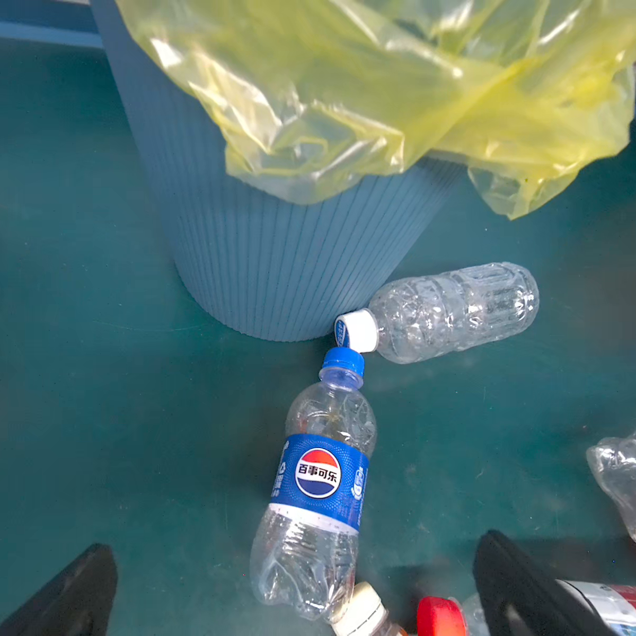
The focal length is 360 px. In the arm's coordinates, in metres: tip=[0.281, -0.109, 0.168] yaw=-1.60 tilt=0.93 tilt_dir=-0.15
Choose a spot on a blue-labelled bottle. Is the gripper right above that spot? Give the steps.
Blue-labelled bottle: at (305, 541)
Spot straight below the gripper: (252, 543)
Error right in the picture ≈ 0.026 m
Error up in the picture ≈ 0.001 m
Picture right, in the arm's axes = (cos(yaw), sin(yaw)) = (cos(-1.60), sin(-1.60)) = (-0.029, -1.000)
Picture up, in the arm's axes = (-sin(yaw), cos(yaw)) = (1.000, -0.029)
Move = error right × picture right + error up × picture up = 0.026 × (-0.029, -1.000) + 0.001 × (1.000, -0.029) = (0.000, -0.026) m
Goal = tip + move = (0.281, -0.109) + (0.000, -0.026) = (0.281, -0.135) m
Distance to move = √(0.000² + (-0.026)²) = 0.026 m
Lined up (within 0.02 m)? 0.026 ≥ 0.02, so no
